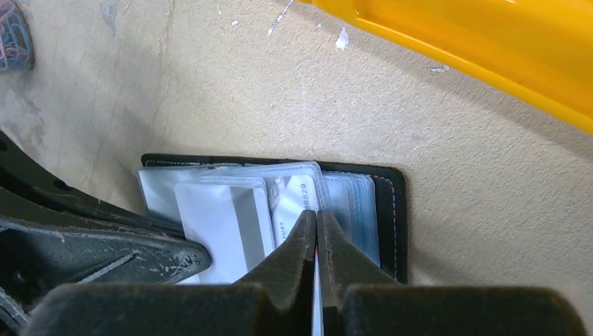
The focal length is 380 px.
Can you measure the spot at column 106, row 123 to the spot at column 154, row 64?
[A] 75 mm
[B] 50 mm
[A]

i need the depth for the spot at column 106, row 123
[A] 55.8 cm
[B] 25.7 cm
[B]

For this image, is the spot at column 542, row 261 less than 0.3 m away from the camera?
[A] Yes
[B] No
[A]

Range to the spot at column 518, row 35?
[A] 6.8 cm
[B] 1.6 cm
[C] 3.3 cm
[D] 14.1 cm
[A]

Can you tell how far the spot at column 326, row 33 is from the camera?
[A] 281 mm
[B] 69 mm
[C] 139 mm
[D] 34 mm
[C]

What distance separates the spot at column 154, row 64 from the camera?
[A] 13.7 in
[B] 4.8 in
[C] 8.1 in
[C]

